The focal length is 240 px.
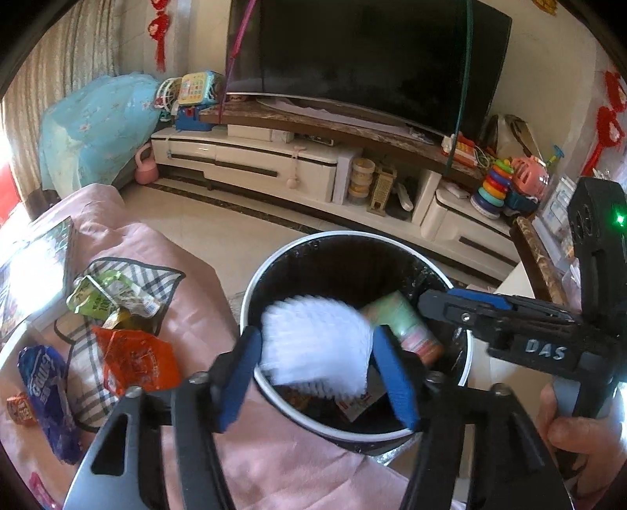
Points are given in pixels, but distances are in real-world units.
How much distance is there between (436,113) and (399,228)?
0.533m

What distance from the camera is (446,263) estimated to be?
1013mm

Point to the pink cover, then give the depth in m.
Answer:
[196,275], 0.252 m

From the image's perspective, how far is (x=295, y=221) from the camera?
111.6 cm

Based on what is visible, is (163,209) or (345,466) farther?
(163,209)

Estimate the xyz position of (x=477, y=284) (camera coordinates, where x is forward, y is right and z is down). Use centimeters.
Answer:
(96.7, 74.2, 6.1)

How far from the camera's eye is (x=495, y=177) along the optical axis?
0.714 m

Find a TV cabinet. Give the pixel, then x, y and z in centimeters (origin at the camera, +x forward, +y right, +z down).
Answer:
(255, 165), at (99.3, -27.3, -46.6)

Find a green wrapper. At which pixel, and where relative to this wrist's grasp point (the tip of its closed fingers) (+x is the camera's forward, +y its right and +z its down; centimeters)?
(106,298), offset (3.1, -19.2, -1.0)

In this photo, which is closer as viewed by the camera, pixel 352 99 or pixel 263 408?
pixel 263 408

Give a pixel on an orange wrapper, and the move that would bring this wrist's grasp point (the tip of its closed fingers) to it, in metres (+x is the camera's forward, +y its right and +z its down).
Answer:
(137, 361), offset (0.006, -0.132, 0.032)

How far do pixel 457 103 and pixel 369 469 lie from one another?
1118 mm

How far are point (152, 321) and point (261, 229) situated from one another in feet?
3.076

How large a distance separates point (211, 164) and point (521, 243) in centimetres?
133.6

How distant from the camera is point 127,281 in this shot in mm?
207

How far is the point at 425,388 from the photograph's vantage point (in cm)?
6.9

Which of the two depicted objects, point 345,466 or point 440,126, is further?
point 440,126

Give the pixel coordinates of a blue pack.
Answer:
(47, 392)

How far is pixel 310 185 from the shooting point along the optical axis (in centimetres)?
97.7

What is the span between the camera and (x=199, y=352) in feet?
0.567

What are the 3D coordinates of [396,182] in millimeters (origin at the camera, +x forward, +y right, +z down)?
(1032, 362, -403)

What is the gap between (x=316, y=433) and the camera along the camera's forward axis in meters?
0.142

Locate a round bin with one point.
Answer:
(353, 234)
